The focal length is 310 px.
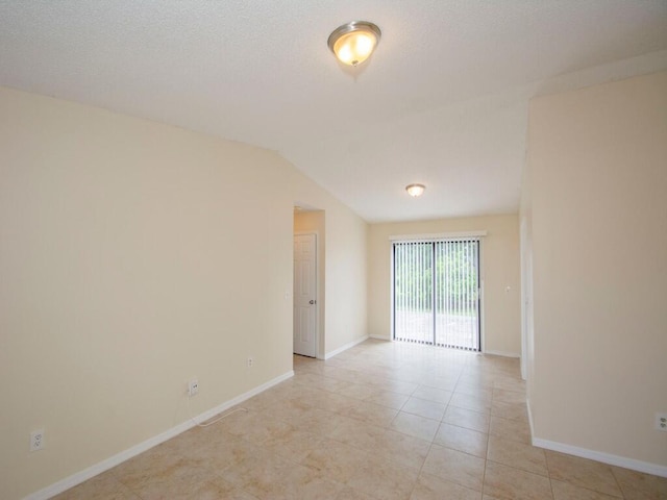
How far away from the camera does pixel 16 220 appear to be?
1.94 m

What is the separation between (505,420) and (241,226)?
337 centimetres

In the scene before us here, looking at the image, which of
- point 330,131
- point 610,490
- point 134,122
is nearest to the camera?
point 610,490

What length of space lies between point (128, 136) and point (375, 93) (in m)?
2.01

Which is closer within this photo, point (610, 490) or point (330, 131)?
point (610, 490)

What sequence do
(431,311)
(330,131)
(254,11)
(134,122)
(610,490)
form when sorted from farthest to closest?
1. (431,311)
2. (330,131)
3. (134,122)
4. (610,490)
5. (254,11)

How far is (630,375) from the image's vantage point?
7.43 feet

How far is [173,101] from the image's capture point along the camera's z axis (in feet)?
7.88

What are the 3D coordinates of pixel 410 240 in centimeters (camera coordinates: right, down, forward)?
(151, -19, 612)

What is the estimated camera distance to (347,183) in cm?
466

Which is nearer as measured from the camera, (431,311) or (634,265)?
(634,265)

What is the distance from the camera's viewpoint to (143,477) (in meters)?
2.22

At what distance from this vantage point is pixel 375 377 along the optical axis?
4.20 m

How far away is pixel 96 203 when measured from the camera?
2.30 metres

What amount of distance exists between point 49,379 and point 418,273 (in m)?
5.37

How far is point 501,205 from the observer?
4.98 m

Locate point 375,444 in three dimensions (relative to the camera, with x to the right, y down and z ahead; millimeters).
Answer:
(356, 1640, 2623)

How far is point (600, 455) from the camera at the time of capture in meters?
2.33

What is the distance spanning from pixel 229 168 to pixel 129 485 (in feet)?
9.21

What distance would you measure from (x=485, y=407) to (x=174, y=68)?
4.10 m

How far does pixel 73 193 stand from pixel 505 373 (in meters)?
5.24

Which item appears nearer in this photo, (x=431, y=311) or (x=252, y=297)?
(x=252, y=297)

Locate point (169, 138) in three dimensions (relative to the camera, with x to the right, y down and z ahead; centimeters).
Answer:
(-148, -101, 280)
